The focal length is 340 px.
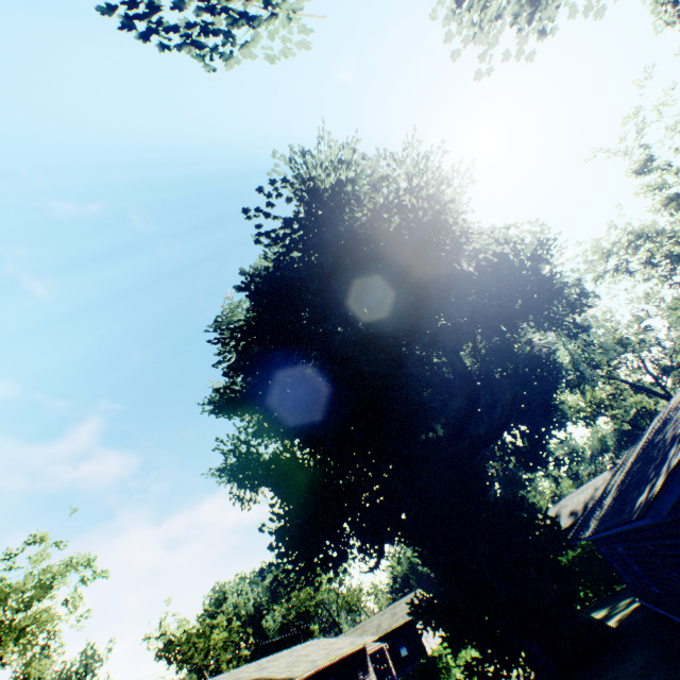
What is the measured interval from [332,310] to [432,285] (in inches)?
226

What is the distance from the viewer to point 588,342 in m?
18.9

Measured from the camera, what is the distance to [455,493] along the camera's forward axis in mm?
18250

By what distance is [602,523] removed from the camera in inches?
330

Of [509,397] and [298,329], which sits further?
[509,397]

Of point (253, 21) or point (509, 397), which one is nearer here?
point (253, 21)

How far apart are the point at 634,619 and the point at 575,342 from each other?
13.4m

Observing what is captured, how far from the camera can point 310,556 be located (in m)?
21.2

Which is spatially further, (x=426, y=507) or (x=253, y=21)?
(x=426, y=507)

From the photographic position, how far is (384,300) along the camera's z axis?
15.8 meters

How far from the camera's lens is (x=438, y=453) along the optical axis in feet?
63.1

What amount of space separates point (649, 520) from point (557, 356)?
2267 centimetres

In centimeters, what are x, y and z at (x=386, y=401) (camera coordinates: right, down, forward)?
(268, 354, 1969)

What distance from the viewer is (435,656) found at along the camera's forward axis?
1852 cm

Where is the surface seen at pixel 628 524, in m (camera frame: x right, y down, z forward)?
(5.04, 3.22, 5.94)

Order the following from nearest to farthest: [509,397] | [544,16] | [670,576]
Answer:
[544,16], [670,576], [509,397]

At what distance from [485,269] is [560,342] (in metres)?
6.86

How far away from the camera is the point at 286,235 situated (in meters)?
13.9

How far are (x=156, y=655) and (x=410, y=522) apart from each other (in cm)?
6465

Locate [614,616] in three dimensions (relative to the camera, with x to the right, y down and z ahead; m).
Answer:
(14.60, 14.72, 18.08)

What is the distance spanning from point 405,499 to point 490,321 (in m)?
11.8

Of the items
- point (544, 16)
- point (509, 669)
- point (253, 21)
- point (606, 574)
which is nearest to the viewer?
point (253, 21)

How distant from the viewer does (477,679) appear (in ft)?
45.4
